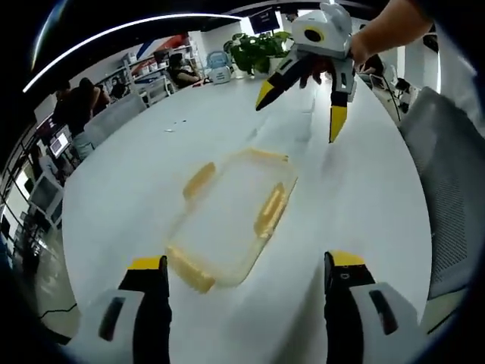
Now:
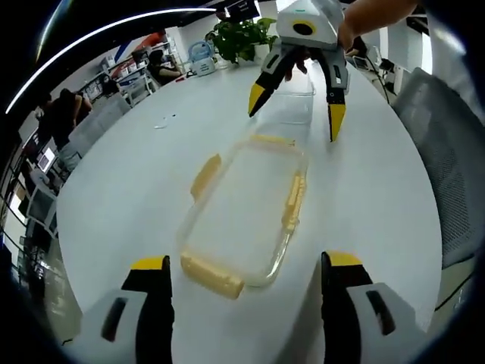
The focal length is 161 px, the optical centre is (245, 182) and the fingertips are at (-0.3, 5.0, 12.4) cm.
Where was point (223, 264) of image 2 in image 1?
[200, 261]
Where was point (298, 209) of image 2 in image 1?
[276, 221]
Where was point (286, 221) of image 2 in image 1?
[259, 230]
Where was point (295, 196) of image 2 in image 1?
[274, 207]
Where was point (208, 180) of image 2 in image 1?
[201, 185]
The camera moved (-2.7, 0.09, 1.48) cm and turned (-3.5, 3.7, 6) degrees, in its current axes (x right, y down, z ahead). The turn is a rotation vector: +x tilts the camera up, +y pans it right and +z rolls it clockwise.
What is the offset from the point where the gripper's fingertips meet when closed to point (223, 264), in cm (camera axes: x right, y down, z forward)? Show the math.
In image 1: (200, 261)
Lens distortion: noticeable, but triangulation still works here
With the camera's turn undone = (200, 261) rotated by (3.5, -3.7, -6) degrees = (198, 255)
Disparity in x = 198 − 223 = -25 px
Pixels from centre = 198 − 245 = -47 px
Depth = (focal length × move right − pixels from centre × move ahead) / disparity = (161 × (-2.7) − (-47) × 1.48) / (-25) = (-434.7 − (-69.56)) / (-25) = -365.14 / (-25) = 14.6 cm
Right of the camera ≈ -2.3 cm
Down from the camera ≈ 8.3 cm
From the fingertips = (right, down, depth) − fingertips = (-2.3, 8.3, 14.6) − (-0.3, 5.0, 12.4) = (-2.0, 3.3, 2.2) cm
Between the fingers? no
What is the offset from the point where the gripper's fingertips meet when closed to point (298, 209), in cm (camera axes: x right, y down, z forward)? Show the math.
In image 1: (276, 221)
Lens distortion: small
With the camera's turn undone = (276, 221) rotated by (3.5, -3.7, -6) degrees = (268, 208)
Disparity in x = 268 − 298 = -30 px
Pixels from centre = 268 − 245 = 23 px
Depth = (focal length × move right − pixels from centre × move ahead) / disparity = (161 × (-2.7) − 23 × 1.48) / (-30) = (-434.7 − 34.04) / (-30) = -468.74 / (-30) = 15.6 cm
Right of the camera ≈ 5.4 cm
Down from the camera ≈ 2.8 cm
From the fingertips = (right, down, depth) − fingertips = (5.4, 2.8, 15.6) − (-0.3, 5.0, 12.4) = (5.7, -2.2, 3.2) cm
Between the fingers? no
